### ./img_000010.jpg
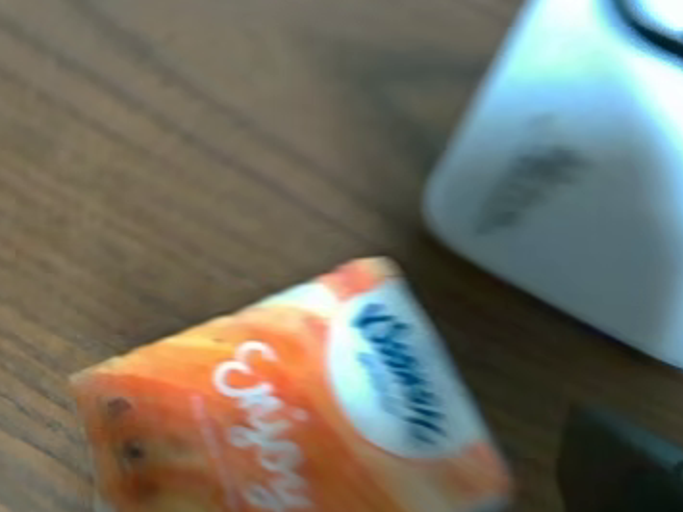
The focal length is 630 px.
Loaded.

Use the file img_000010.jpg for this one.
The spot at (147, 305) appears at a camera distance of 15.2 centimetres.
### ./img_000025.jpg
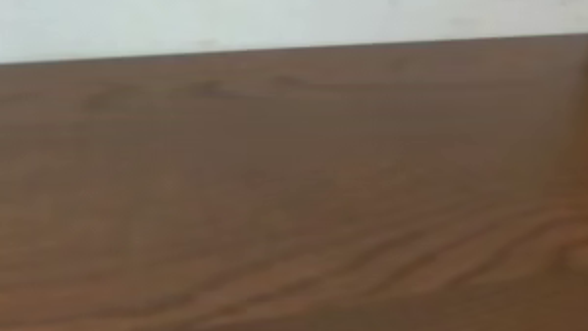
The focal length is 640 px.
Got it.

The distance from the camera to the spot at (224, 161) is 43.1 centimetres.
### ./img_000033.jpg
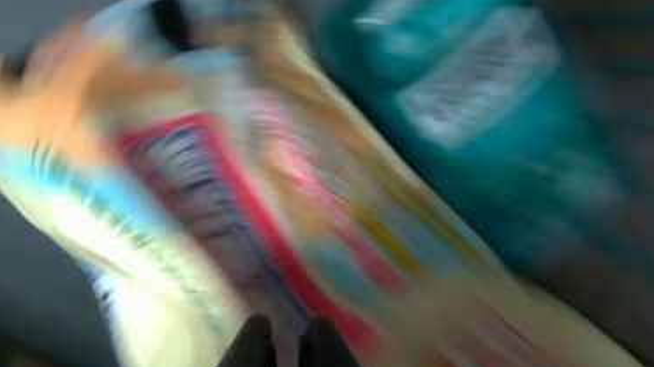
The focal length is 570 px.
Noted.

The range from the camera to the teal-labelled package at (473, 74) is 20.5 centimetres.
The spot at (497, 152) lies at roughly 22.0 centimetres from the camera.
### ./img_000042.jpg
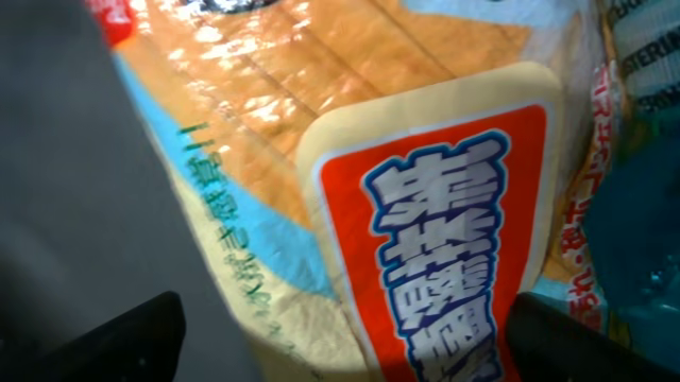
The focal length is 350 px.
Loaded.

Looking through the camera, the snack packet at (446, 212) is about 7.0 centimetres away.
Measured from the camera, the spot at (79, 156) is 11.4 centimetres away.
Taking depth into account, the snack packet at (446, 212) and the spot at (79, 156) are 11.8 centimetres apart.
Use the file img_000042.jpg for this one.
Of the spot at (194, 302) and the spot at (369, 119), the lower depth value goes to the spot at (369, 119).
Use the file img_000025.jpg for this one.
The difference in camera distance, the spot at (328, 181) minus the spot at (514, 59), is -17.2 centimetres.
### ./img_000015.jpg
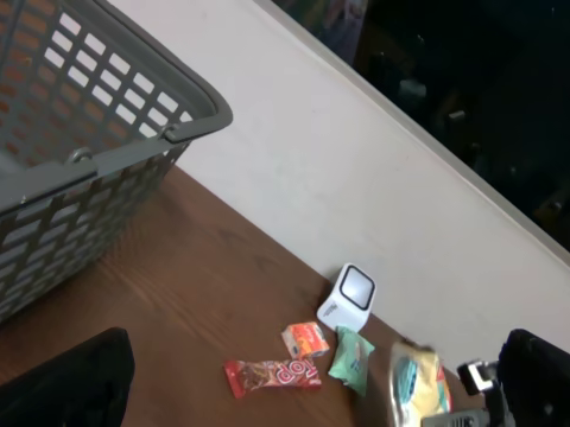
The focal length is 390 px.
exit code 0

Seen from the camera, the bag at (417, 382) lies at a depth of 49.0 centimetres.
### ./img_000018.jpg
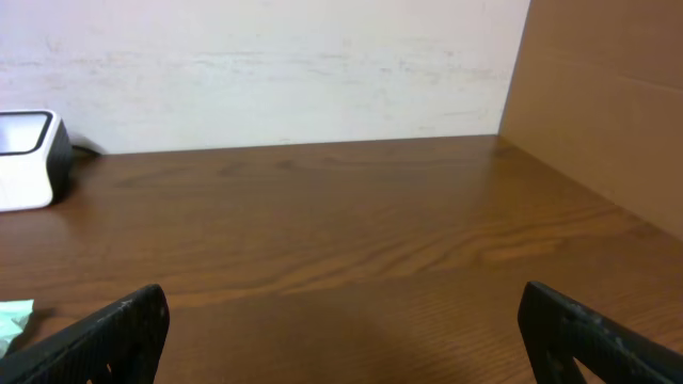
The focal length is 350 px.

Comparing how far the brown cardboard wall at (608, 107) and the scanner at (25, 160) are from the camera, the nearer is the scanner.
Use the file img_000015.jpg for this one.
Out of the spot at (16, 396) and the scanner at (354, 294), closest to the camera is the spot at (16, 396).
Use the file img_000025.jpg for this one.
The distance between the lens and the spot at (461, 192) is 41.0 centimetres.
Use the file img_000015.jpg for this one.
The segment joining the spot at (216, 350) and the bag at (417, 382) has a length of 27.4 centimetres.
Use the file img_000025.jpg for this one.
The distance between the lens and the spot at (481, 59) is 58.5 centimetres.
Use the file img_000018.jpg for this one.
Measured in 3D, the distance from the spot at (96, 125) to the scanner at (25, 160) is 14.4 centimetres.
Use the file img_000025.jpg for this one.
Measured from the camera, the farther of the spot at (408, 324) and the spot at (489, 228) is the spot at (489, 228).
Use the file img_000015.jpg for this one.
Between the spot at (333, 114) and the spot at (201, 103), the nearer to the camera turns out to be the spot at (201, 103).
